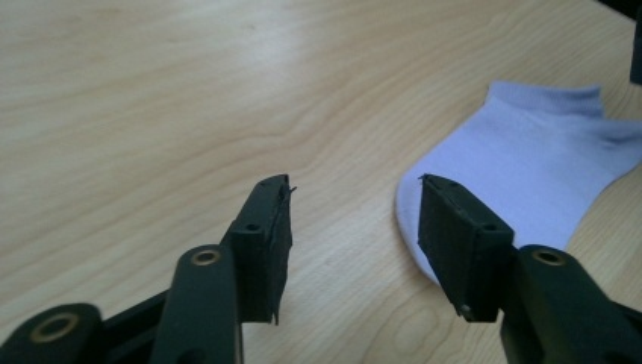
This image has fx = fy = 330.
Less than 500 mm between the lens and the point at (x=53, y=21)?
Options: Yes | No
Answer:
Yes
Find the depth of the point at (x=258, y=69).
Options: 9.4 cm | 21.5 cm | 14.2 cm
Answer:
21.5 cm
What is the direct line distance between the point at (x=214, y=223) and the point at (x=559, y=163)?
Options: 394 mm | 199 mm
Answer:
199 mm
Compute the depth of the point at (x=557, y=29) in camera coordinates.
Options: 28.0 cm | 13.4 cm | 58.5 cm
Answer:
28.0 cm
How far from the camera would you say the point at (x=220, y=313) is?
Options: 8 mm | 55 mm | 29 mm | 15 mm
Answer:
55 mm
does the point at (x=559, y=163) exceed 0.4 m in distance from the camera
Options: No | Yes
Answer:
No
